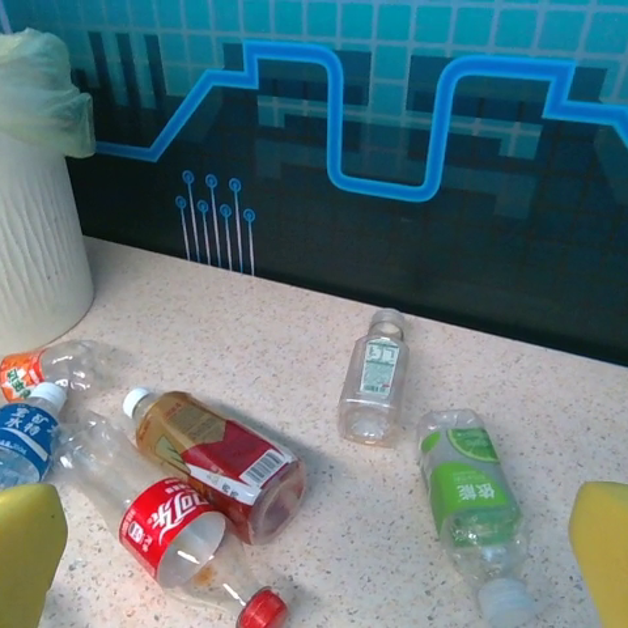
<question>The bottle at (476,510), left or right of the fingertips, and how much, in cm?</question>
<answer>right 11.7</answer>
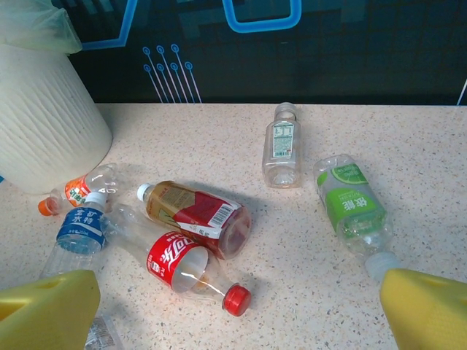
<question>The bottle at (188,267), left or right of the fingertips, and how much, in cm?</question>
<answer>left 5.4</answer>
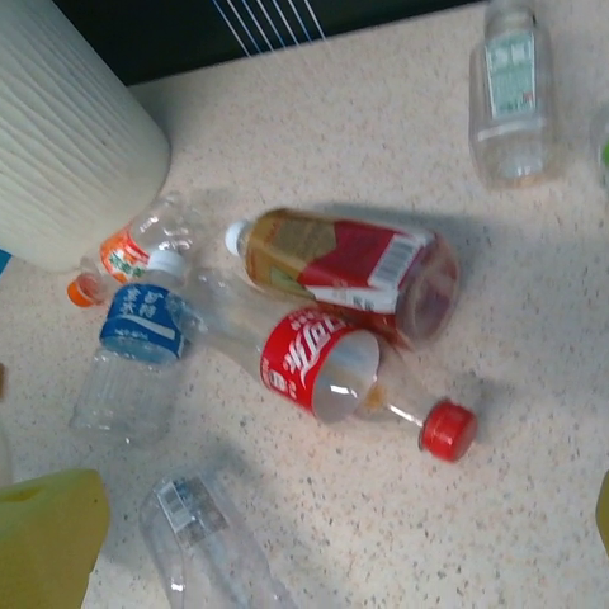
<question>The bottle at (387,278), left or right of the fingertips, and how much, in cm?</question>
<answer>right 2.3</answer>
